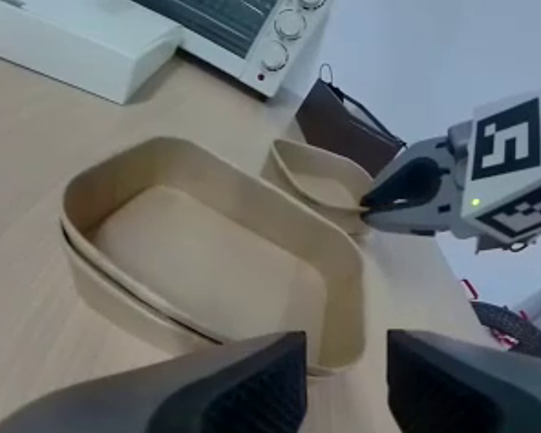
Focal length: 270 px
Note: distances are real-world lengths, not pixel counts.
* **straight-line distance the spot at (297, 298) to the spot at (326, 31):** 70.1 cm
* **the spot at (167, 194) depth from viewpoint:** 20.7 cm
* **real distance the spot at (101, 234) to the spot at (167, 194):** 5.8 cm
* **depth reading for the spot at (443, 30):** 55.6 cm
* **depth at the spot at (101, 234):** 16.2 cm
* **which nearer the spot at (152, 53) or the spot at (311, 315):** the spot at (311, 315)
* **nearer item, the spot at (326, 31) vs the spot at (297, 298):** the spot at (297, 298)
